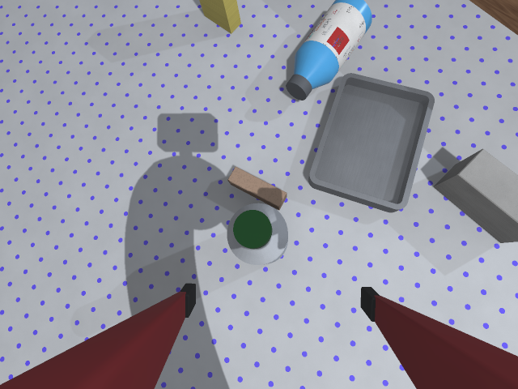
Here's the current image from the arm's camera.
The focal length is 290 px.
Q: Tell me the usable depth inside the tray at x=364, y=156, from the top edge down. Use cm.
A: 1.5 centimetres.
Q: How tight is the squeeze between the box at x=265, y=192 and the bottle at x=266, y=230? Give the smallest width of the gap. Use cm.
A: 1.2 centimetres.
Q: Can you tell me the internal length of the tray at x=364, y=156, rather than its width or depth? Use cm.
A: 13.9 centimetres.
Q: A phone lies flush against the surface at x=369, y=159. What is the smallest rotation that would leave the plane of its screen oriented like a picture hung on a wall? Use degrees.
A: 90 deg.
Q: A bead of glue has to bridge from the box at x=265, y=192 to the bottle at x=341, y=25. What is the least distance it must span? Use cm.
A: 11.6 centimetres.
